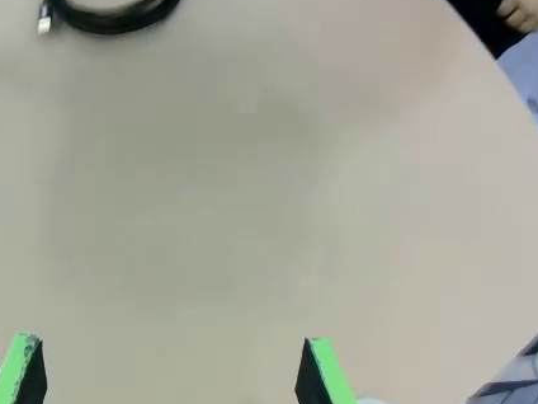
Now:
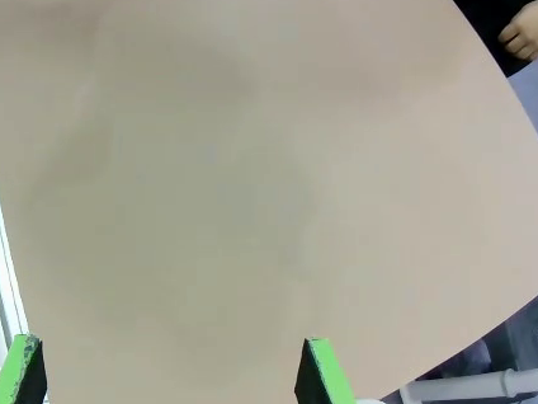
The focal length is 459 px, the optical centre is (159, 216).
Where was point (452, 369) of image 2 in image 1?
hidden
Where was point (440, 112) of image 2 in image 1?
[435, 133]
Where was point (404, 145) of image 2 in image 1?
[396, 184]
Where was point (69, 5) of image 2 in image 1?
[20, 89]
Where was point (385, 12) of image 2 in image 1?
[364, 23]
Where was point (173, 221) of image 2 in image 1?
[152, 320]
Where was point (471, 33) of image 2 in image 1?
[463, 25]
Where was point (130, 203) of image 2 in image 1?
[106, 307]
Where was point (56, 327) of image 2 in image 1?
out of view
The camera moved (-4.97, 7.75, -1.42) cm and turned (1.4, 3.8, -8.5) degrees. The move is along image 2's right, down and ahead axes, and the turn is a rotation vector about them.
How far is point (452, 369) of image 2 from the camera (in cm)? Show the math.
In image 1: hidden, so can't triangulate
Depth by eye ≈ 106.7 cm
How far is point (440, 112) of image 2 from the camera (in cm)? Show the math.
In image 1: (435, 133)
Lens distortion: too large to triangulate
Depth by eye ≈ 41.0 cm
